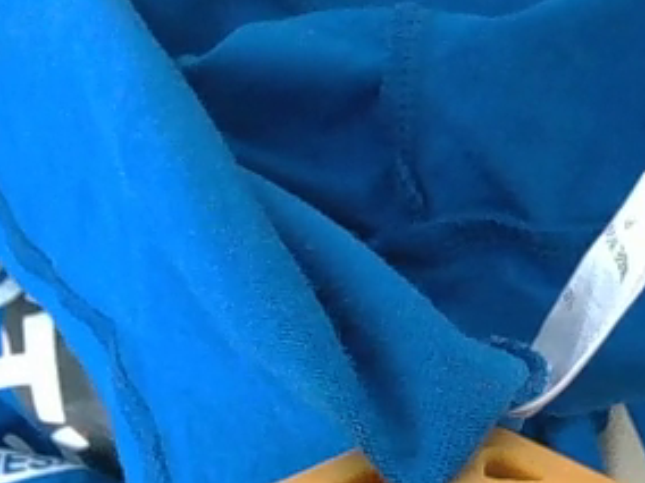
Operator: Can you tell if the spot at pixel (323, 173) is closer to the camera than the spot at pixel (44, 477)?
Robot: yes
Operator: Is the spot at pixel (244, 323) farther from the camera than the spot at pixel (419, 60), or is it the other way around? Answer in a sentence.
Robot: The farther one is the spot at pixel (419, 60).
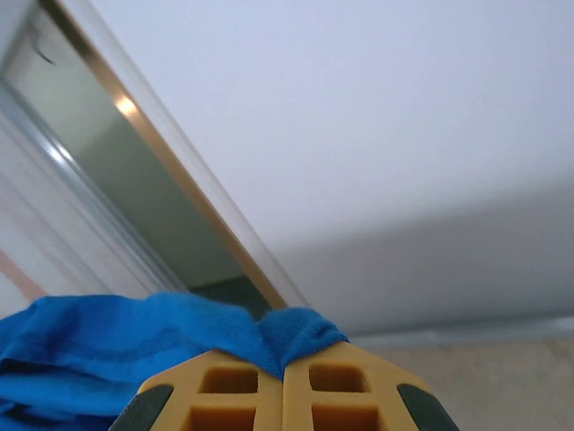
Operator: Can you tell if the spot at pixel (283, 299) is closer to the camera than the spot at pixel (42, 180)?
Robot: no
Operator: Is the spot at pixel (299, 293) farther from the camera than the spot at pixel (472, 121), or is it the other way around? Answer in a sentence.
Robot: The farther one is the spot at pixel (299, 293).
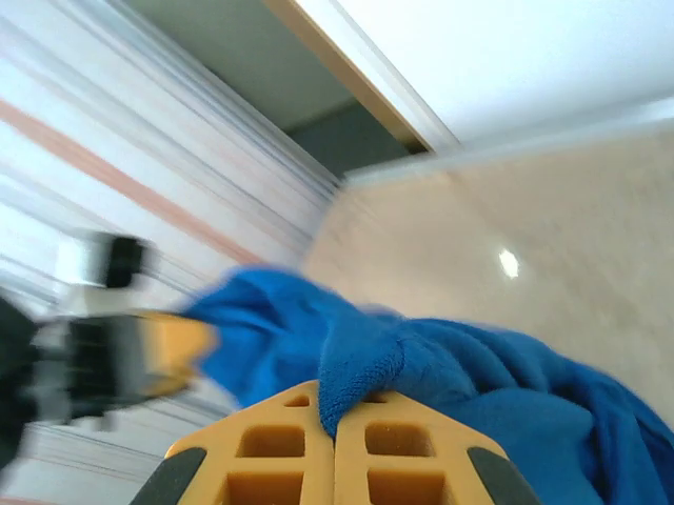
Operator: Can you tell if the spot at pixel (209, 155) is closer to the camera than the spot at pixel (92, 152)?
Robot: no
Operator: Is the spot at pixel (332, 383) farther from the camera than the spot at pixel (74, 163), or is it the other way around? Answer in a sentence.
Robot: The farther one is the spot at pixel (74, 163).
